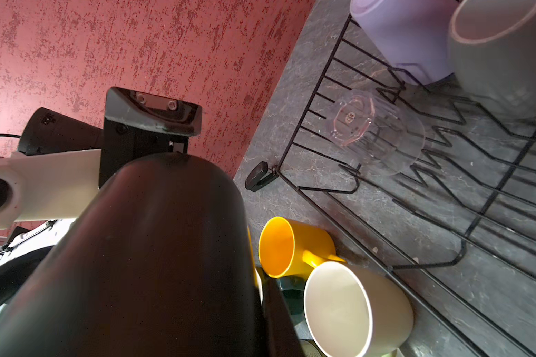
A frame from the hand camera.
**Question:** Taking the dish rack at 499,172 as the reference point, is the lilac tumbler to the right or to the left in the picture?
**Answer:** Left.

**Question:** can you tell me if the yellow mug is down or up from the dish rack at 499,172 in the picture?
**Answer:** Down.

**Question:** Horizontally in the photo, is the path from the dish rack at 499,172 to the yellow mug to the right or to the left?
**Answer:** Left.

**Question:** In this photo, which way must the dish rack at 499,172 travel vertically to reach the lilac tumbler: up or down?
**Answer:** Up.

